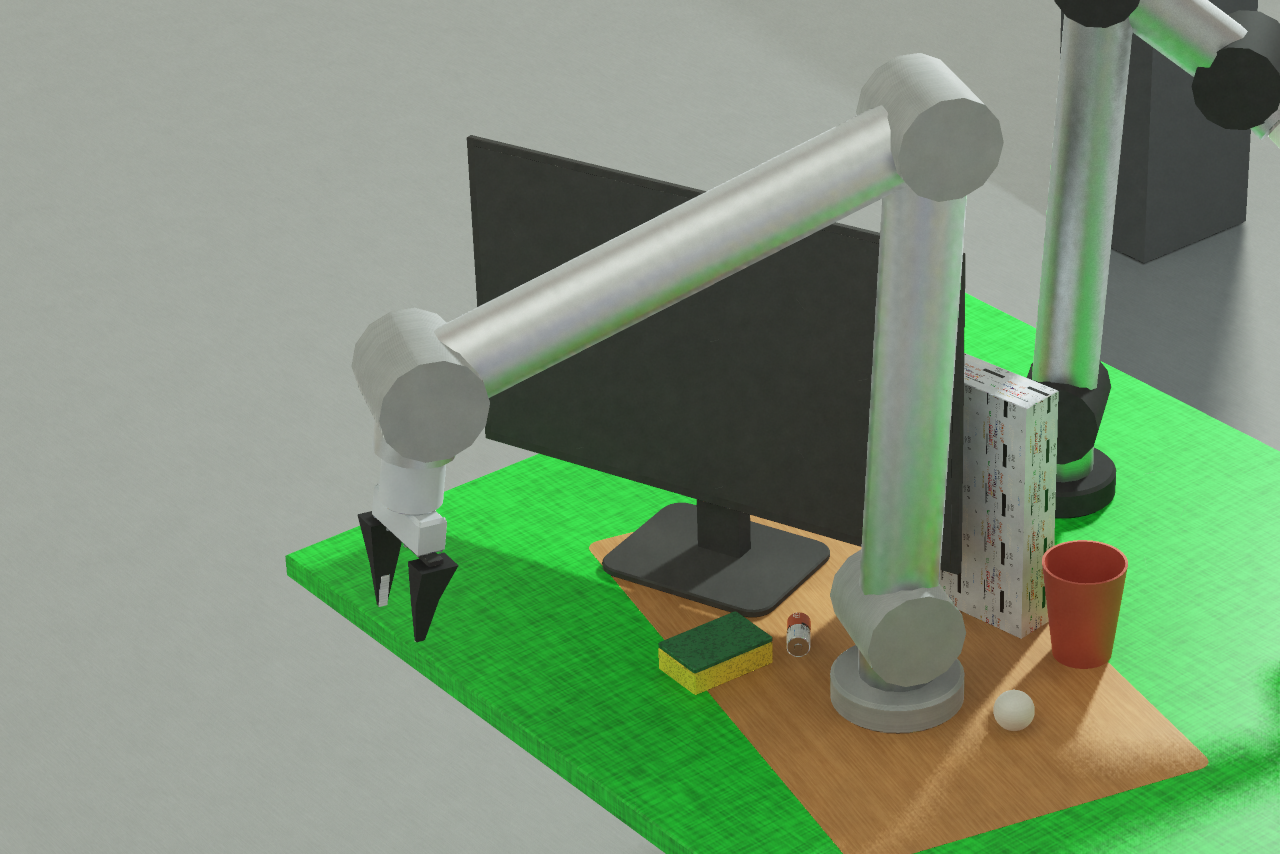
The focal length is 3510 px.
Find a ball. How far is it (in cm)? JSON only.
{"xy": [1014, 710], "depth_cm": 362.8}
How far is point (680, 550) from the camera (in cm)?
397.5
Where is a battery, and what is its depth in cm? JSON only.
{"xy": [798, 634], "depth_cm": 378.3}
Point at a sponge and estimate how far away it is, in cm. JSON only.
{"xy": [715, 652], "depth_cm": 374.3}
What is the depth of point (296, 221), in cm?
629.4
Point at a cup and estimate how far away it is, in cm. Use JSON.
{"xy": [1083, 600], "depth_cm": 369.8}
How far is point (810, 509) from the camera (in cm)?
385.2
